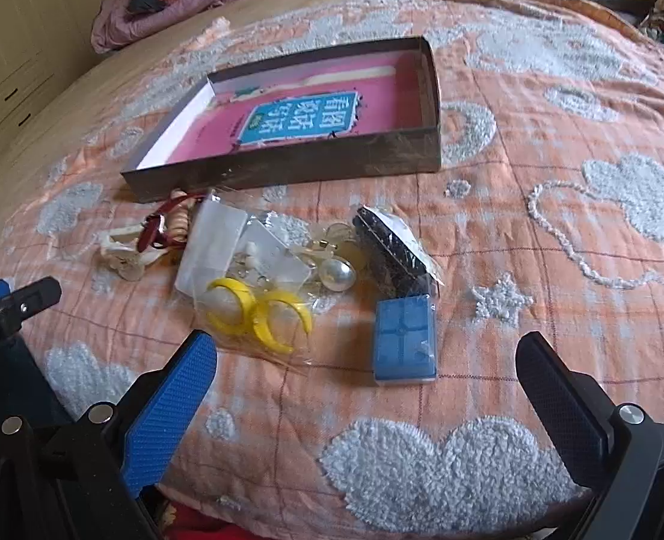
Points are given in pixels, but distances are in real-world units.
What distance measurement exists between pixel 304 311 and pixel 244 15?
1078mm

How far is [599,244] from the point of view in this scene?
19.2 cm

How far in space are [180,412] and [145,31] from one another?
1780 millimetres

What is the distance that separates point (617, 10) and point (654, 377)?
1677 mm

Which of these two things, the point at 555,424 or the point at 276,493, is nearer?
the point at 555,424

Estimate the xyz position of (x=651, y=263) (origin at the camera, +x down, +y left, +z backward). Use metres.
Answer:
(0.002, -0.208, -0.176)

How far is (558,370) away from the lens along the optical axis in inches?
3.18

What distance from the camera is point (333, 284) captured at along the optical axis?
0.753 feet

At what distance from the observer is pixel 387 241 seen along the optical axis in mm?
211

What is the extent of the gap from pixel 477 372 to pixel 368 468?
0.078 metres

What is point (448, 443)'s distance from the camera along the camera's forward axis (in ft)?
0.560

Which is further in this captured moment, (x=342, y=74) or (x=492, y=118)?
(x=342, y=74)

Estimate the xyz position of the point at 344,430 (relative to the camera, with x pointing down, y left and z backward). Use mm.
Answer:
(87, -5, -186)

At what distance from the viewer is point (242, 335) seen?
0.722 feet

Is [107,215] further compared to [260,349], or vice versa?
[107,215]

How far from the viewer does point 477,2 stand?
0.551 meters

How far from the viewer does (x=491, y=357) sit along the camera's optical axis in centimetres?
18.0
